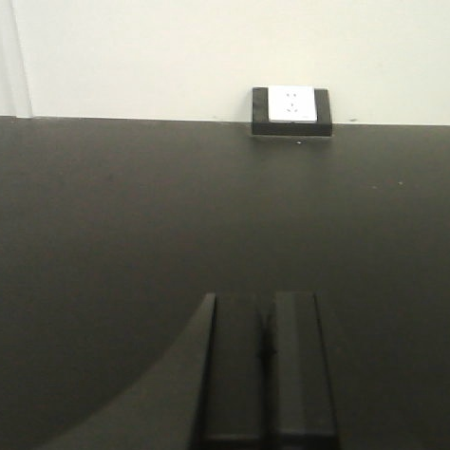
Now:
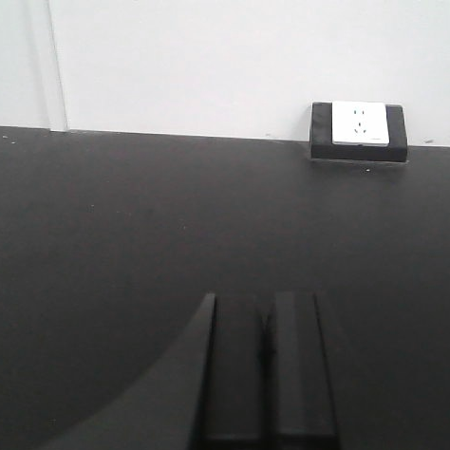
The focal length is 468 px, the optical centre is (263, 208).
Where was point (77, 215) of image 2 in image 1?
[49, 181]
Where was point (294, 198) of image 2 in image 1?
[235, 164]
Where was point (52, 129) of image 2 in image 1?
[18, 116]
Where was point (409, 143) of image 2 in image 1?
[335, 121]
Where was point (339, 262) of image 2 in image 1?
[267, 206]
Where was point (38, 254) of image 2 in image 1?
[19, 209]
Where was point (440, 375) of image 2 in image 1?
[332, 269]
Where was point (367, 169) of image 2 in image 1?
[299, 142]
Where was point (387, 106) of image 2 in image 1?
[315, 90]
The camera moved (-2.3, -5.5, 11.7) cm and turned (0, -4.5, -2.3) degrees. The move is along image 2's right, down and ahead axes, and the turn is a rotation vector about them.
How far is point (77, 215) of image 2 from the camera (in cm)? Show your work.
Same point in image 1: (49, 181)
Lens distortion: small
With the camera's turn undone = (49, 181) rotated by (0, 4.5, 2.3) degrees = (93, 174)
Disparity in y = 174 - 215 = -41 px
Pixels from centre = 174 - 208 = -34 px
Depth = (focal length * move down - pixels from centre * move ahead) / disparity = (468 * (-5.5) - (-34) * 11.7) / (-41) = (-2574 - (-397.8)) / (-41) = -2176.2 / (-41) = 53.1 cm
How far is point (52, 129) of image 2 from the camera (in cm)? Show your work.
Same point in image 1: (18, 116)
Lens distortion: small
With the camera's turn undone = (18, 116) rotated by (0, 4.5, 2.3) degrees = (67, 111)
Disparity in y = 111 - 129 = -18 px
Pixels from centre = 111 - 208 = -97 px
Depth = (focal length * move down - pixels from centre * move ahead) / disparity = (468 * (-5.5) - (-97) * 11.7) / (-18) = (-2574 - (-1134.9)) / (-18) = -1439.1 / (-18) = 79.9 cm
